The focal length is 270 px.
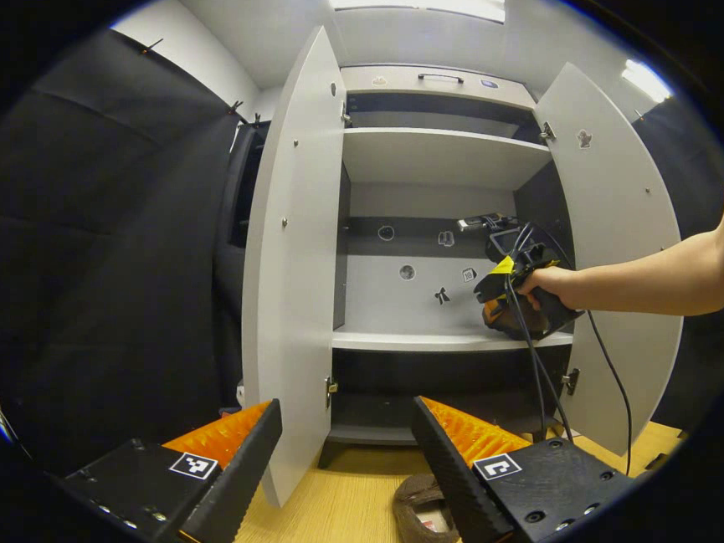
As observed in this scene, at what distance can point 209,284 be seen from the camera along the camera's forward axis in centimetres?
85.8

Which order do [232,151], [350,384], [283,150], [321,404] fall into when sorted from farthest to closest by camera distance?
[232,151] → [350,384] → [321,404] → [283,150]

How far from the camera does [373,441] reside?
1.187 ft

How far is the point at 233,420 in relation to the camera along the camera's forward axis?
10.5 centimetres

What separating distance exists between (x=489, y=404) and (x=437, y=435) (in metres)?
0.524

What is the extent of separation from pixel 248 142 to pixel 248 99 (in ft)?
3.413

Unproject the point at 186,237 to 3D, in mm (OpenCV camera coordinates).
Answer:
(-580, -137, 743)

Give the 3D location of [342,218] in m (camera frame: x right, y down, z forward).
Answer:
(-0.044, -0.139, 0.609)

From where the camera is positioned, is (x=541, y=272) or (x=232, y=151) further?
(x=232, y=151)

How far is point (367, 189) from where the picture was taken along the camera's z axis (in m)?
0.739

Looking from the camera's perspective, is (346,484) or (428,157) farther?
(428,157)

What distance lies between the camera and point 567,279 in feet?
0.922

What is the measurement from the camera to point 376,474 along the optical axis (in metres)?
0.377

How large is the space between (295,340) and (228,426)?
0.156 metres

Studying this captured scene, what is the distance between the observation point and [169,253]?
66.8 centimetres

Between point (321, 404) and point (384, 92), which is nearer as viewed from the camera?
point (321, 404)

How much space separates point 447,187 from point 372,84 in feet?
1.286

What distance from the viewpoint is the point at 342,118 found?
0.479 metres

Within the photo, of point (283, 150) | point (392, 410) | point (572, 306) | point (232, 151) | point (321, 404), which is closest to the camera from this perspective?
point (283, 150)

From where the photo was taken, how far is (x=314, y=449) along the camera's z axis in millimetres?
298

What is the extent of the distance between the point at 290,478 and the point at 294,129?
41.6 cm

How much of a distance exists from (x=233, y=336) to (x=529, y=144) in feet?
3.755

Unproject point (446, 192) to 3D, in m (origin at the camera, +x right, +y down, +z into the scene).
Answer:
(0.245, -0.263, 0.718)
